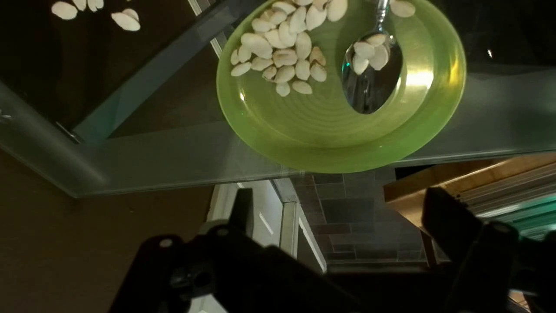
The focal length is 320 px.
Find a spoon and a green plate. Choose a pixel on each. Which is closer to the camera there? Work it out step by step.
Spoon: at (369, 87), depth ≈ 24.1 cm
Green plate: at (304, 129), depth ≈ 30.1 cm
Depths: 24.1 < 30.1
Closer to the camera: spoon
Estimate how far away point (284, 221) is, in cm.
179.2
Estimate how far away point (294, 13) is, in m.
0.206
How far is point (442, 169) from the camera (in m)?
0.405
